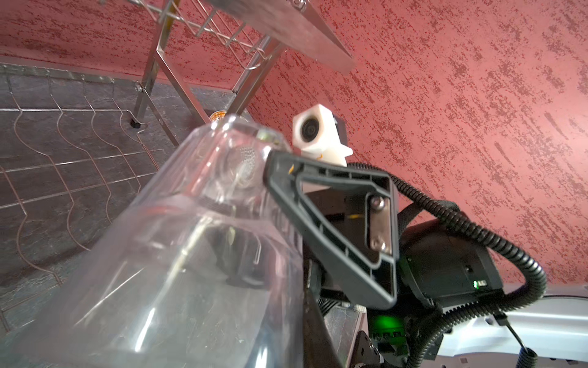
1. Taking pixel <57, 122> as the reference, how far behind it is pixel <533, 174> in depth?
roughly 14.6cm
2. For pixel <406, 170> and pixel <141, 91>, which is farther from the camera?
pixel <406, 170>
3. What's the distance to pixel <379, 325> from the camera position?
roughly 20.0cm
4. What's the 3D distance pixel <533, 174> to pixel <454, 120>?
roughly 19.0cm
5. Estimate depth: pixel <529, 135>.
roughly 43.9cm
